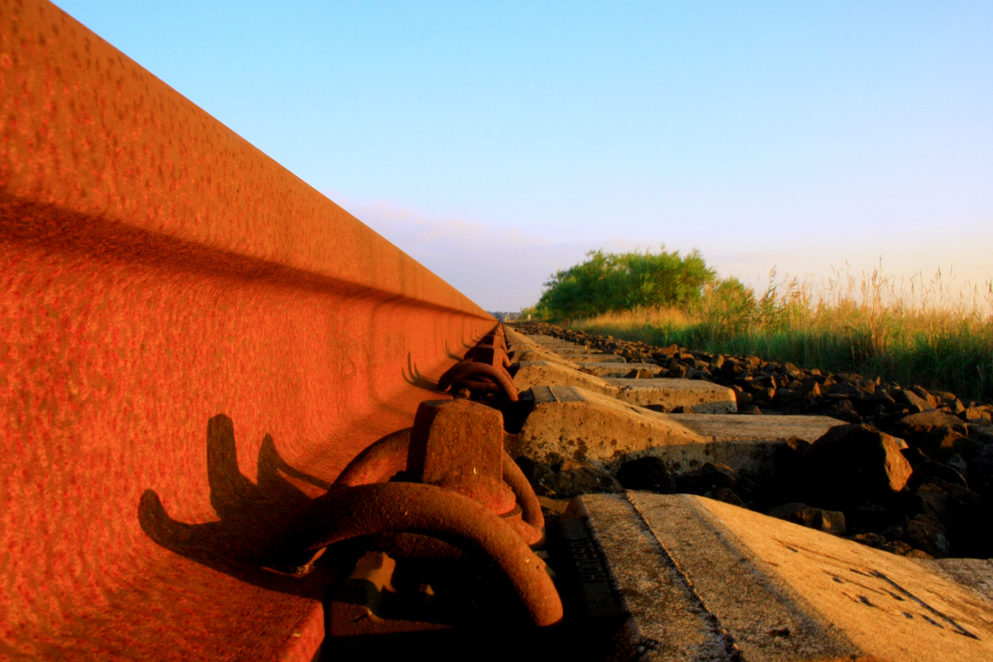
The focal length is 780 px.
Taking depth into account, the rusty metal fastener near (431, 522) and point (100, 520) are 150 millimeters apart.
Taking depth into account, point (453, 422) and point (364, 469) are 68 millimeters apart.
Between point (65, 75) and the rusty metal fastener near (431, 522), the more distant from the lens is the rusty metal fastener near (431, 522).
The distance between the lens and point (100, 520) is 356 millimeters.
